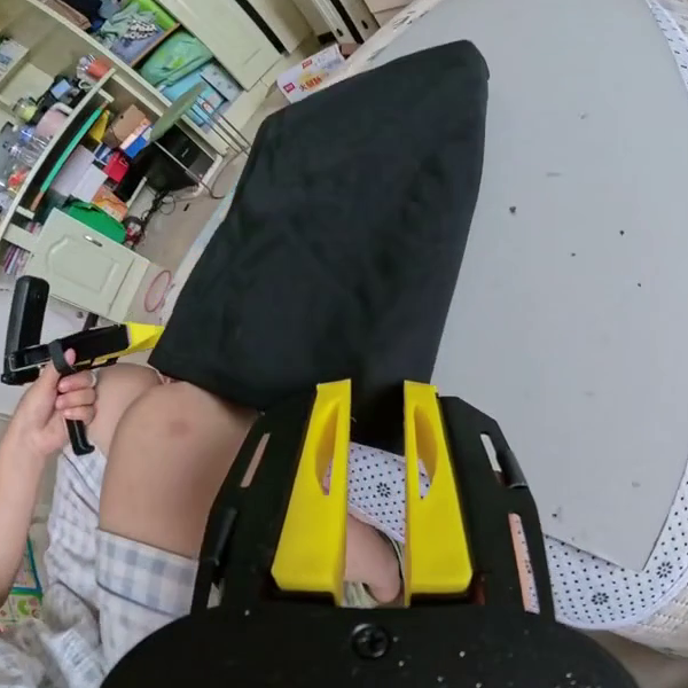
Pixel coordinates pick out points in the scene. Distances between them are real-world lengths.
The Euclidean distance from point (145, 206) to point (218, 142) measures 2.8 feet.
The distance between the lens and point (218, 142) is 6.8 feet.
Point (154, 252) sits 6.9 feet from the camera.
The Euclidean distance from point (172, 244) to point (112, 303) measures 1.9 feet.
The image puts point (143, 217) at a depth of 7.7 feet.
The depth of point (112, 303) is 6.3 feet.
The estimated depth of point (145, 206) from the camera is 7.6 feet.
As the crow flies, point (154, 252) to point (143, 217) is 1.8 feet.
